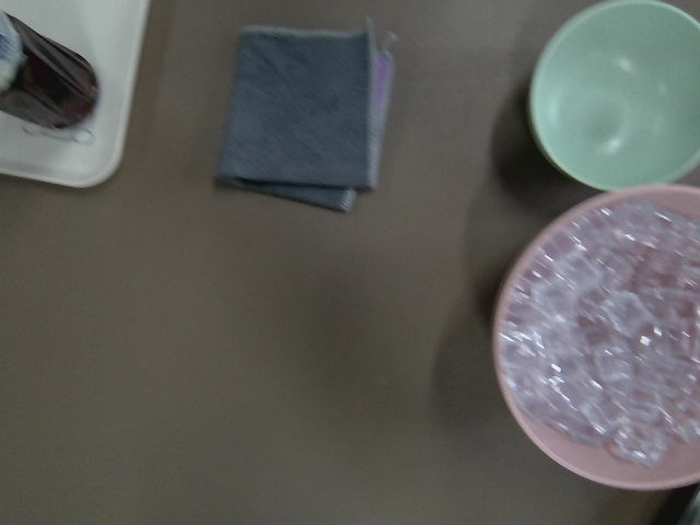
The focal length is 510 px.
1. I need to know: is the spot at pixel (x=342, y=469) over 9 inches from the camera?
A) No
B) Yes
B)
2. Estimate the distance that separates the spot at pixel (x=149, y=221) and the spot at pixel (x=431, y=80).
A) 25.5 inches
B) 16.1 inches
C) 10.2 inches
C)
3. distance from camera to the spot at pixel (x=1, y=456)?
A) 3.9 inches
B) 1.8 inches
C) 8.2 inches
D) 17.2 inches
D)
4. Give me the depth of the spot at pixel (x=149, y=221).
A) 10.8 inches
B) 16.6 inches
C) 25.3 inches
B)
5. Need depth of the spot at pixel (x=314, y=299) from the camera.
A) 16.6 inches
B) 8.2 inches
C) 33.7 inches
A)
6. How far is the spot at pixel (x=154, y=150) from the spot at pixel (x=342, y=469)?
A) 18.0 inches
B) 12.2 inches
B)
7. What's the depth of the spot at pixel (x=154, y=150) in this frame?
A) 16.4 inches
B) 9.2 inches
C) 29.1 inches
A)
